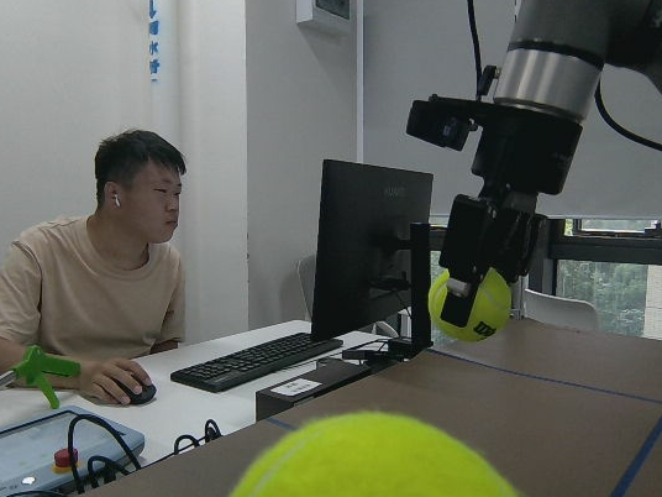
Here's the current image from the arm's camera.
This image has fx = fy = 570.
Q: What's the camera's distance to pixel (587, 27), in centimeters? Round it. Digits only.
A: 41
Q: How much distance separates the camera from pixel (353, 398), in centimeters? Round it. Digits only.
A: 81
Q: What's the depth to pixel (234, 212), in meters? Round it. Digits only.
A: 2.31
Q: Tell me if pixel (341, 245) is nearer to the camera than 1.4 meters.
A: yes
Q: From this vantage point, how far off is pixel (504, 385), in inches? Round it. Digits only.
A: 34
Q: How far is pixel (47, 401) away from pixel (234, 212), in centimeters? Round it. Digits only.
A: 133
